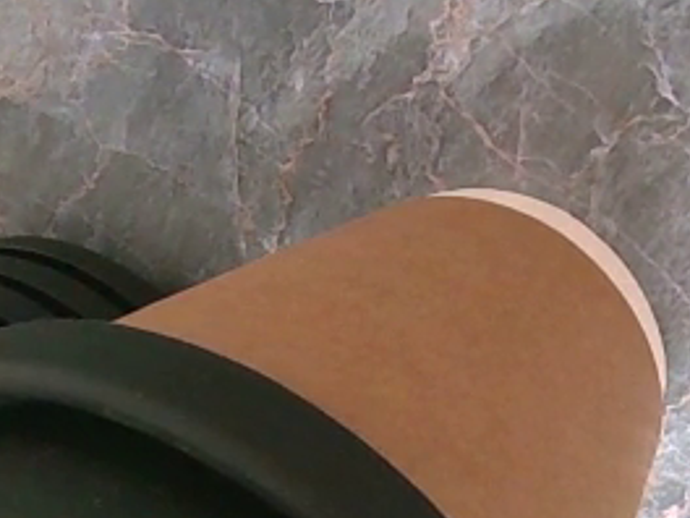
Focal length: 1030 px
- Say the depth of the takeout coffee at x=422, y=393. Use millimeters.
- 106 millimeters
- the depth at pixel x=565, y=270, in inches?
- 5.8 inches
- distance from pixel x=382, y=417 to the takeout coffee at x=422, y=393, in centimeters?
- 0.8 centimeters
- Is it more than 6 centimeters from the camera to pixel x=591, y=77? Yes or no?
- Yes
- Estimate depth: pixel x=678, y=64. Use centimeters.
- 14.6 centimeters
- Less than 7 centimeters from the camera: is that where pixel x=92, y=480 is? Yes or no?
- No
